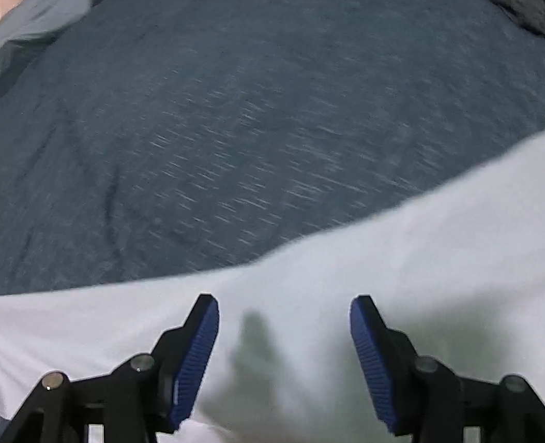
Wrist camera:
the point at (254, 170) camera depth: 212 mm
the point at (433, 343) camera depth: 129 mm
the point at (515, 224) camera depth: 140 mm
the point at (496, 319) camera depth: 124 mm
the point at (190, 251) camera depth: 195 mm
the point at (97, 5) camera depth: 577 mm
